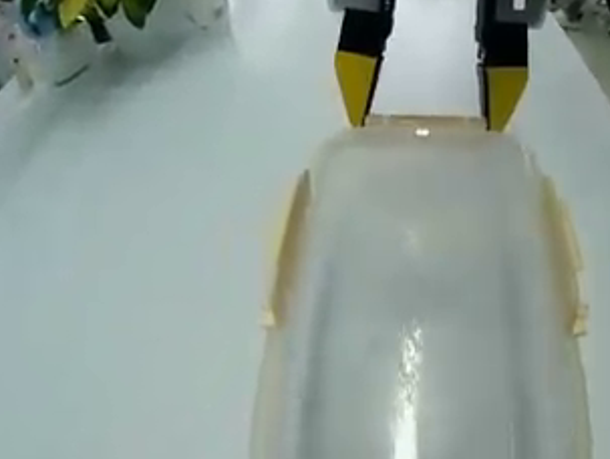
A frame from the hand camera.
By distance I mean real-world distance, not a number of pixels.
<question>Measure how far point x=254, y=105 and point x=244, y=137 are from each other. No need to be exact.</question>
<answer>5 centimeters</answer>
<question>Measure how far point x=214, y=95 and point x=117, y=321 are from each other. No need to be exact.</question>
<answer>26 centimeters</answer>
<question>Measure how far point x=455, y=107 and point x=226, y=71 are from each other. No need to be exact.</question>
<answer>26 centimeters</answer>
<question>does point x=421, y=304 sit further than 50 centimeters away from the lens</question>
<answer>no</answer>
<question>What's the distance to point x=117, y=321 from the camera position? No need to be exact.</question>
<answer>26 centimeters</answer>
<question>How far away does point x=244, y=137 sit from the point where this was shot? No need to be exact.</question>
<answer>36 centimeters</answer>
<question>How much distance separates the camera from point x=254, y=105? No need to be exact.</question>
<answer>39 centimeters</answer>
